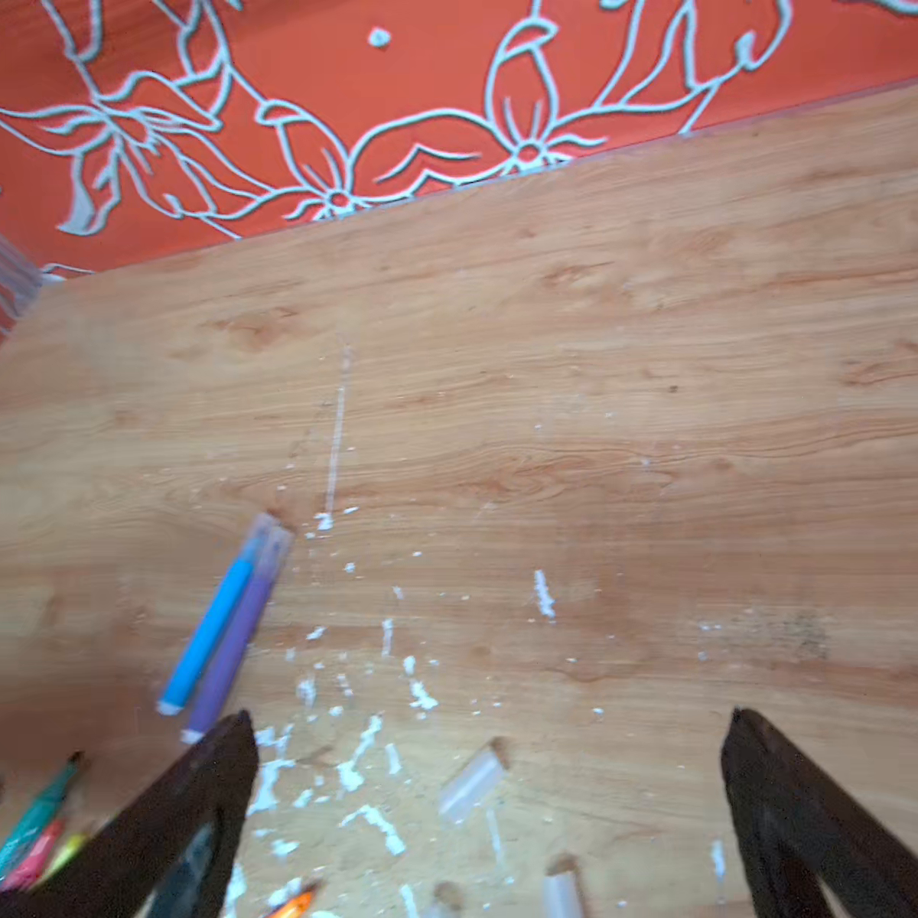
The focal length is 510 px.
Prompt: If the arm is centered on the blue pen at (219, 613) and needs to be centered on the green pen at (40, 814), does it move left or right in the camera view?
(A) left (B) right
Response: A

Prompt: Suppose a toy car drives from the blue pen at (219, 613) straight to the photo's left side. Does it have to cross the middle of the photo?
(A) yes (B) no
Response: B

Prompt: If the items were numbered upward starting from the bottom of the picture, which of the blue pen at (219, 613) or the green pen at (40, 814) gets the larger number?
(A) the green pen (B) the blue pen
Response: B

